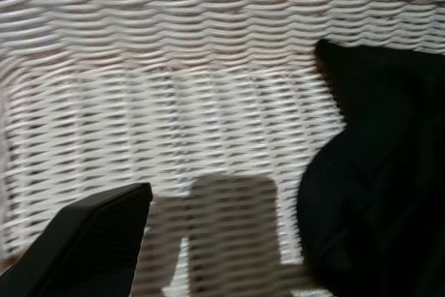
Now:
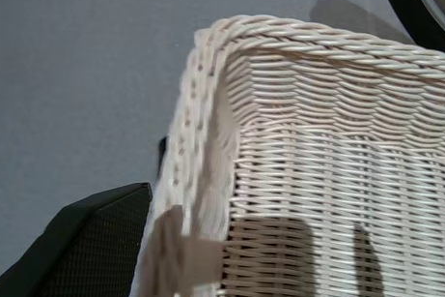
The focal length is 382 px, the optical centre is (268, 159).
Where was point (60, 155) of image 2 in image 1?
out of view
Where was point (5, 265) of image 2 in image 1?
out of view
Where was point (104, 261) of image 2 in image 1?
on the gripper
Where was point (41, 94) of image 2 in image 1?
out of view
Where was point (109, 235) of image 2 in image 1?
on the gripper
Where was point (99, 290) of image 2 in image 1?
on the gripper
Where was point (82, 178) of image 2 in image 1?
out of view
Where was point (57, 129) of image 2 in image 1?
out of view
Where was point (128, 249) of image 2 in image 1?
on the gripper
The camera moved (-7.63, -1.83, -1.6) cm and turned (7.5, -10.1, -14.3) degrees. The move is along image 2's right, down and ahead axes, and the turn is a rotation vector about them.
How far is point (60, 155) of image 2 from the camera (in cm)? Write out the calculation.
In image 1: out of view, so can't triangulate
Depth by eye ≈ 57.0 cm
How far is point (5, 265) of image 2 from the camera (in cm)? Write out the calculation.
In image 1: out of view, so can't triangulate
Depth by eye ≈ 50.8 cm
